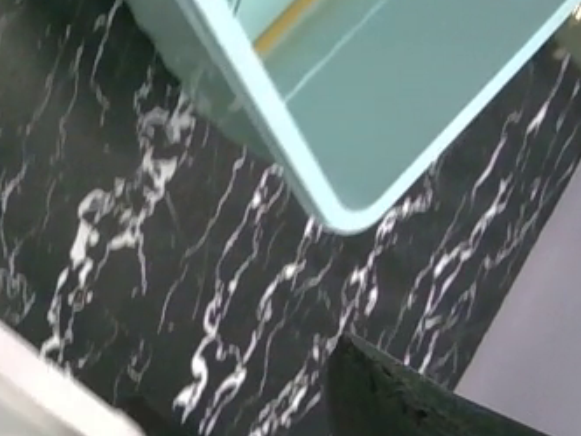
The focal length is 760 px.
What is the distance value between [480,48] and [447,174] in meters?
0.258

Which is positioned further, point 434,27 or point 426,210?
point 426,210

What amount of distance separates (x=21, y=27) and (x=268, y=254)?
0.269m

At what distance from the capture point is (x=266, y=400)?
2.161ft

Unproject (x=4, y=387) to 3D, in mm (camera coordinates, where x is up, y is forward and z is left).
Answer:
(-44, 184, 73)

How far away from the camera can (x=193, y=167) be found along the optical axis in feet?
1.667

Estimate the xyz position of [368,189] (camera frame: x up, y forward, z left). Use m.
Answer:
(0.014, 0.412, -0.039)

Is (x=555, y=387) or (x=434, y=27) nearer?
(x=434, y=27)

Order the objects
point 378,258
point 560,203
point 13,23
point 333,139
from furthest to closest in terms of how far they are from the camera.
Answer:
point 560,203 > point 378,258 > point 333,139 > point 13,23

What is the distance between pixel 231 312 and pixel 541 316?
1.334 ft

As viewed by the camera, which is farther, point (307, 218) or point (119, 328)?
point (307, 218)

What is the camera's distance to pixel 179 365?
0.571m

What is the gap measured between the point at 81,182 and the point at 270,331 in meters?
0.236

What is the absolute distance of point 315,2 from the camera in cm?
51.5

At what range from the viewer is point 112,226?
0.481 m

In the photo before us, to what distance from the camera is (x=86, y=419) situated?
0.194 m

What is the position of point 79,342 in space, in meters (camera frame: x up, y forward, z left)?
(-0.085, 0.499, 0.144)

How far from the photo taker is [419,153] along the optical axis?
0.419 meters

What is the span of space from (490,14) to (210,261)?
0.242 meters

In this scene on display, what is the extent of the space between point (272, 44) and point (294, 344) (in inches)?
10.53

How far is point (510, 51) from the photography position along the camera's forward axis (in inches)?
17.35

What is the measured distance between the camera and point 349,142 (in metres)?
0.438

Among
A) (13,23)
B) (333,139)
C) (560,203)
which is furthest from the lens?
(560,203)
